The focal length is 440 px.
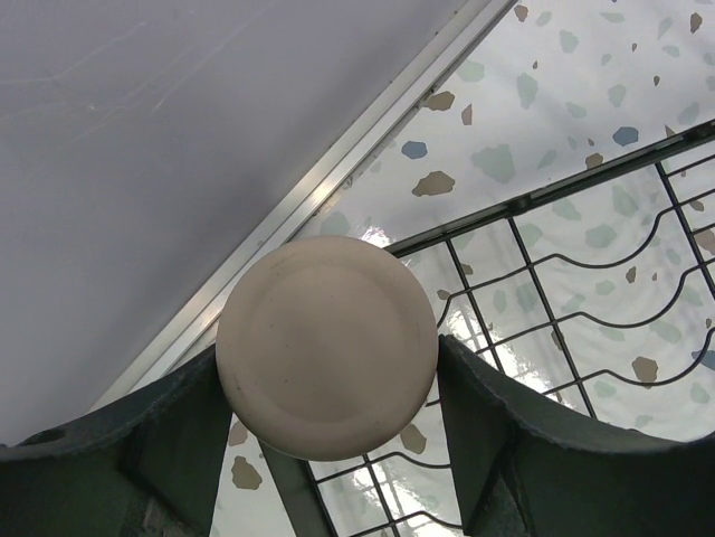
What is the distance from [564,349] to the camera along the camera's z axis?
263 millimetres

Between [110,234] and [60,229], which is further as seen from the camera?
[110,234]

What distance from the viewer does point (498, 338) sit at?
0.266m

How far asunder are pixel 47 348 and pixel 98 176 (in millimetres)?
114

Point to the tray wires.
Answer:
(560, 256)

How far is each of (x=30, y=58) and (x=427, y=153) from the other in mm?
207

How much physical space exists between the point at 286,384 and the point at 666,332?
25.3 cm

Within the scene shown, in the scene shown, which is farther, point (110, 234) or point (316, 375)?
point (110, 234)

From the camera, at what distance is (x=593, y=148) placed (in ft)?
0.881

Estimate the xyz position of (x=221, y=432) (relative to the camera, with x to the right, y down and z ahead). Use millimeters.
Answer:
(-42, 47, 127)

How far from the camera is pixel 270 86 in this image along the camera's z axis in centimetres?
20.5

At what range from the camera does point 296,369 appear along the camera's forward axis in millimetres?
113

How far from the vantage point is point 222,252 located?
0.953ft

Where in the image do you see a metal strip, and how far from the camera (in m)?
(335, 180), 0.287 m

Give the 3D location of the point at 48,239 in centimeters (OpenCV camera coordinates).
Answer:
(-11.9, -1.2, 16.2)

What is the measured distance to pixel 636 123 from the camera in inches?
10.57

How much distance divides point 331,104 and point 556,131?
142 mm

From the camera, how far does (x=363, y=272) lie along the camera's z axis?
0.387 ft

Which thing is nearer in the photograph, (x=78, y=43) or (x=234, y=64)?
(x=78, y=43)
